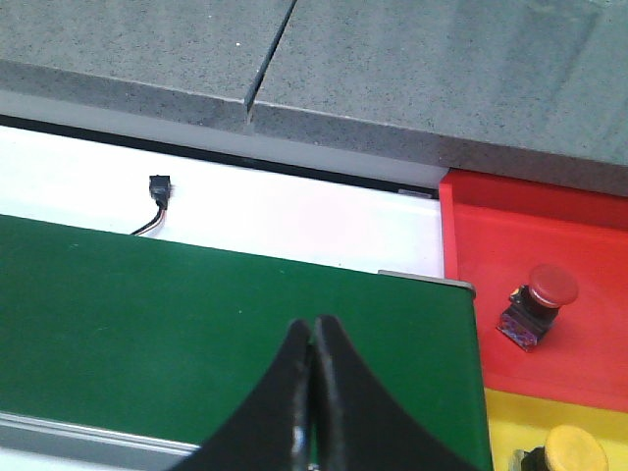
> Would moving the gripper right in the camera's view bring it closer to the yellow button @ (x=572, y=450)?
Yes.
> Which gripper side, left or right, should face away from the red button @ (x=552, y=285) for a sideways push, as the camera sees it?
Left.
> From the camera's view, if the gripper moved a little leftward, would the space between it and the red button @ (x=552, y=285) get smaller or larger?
Larger.
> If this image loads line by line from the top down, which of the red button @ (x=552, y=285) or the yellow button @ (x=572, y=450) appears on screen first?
The red button.
